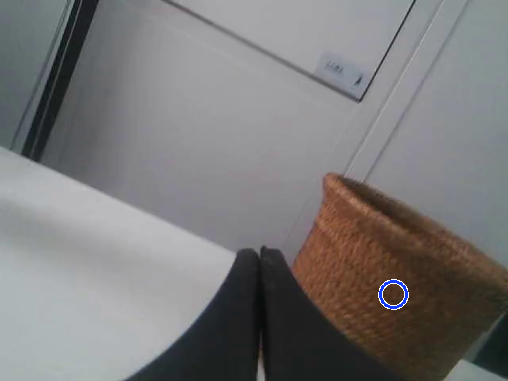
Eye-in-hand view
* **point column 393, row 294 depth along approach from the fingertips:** 0.197 metres
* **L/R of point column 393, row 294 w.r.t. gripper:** Right
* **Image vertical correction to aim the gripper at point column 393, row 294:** Down
